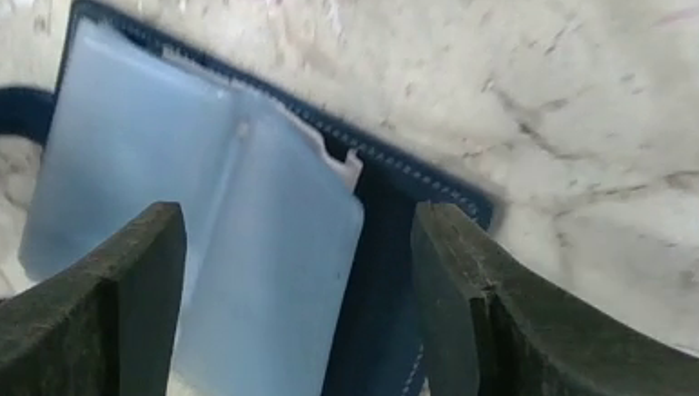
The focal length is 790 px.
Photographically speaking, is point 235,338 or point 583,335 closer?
point 583,335

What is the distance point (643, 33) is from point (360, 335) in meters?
0.115

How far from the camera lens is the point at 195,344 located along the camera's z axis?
0.258 metres

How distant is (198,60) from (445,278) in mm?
154

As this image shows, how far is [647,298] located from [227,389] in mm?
128

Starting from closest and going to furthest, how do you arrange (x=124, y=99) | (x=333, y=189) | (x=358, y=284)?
(x=333, y=189)
(x=358, y=284)
(x=124, y=99)

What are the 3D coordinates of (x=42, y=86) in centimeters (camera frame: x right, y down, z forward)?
(-11.4, -4.1, 28.6)

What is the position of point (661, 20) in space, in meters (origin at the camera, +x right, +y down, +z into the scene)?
(0.073, -0.041, 0.182)

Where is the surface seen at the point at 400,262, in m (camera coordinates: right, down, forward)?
(0.014, 0.018, 0.224)

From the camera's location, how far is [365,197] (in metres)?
0.225

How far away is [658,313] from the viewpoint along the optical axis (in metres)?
0.197

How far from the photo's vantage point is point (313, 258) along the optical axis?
22.0 cm

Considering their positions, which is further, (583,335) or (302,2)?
(302,2)

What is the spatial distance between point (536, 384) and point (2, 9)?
0.276 m

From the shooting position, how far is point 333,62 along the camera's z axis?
8.88 inches

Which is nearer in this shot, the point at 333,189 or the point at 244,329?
the point at 333,189

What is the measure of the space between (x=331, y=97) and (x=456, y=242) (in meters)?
0.116

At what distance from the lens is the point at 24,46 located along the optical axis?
28.7 centimetres

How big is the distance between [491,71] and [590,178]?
3.7cm

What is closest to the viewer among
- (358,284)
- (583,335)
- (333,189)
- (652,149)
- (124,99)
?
(583,335)

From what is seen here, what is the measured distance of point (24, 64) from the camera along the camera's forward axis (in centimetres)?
28.8

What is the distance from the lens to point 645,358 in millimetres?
78

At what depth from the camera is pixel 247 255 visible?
0.239 m
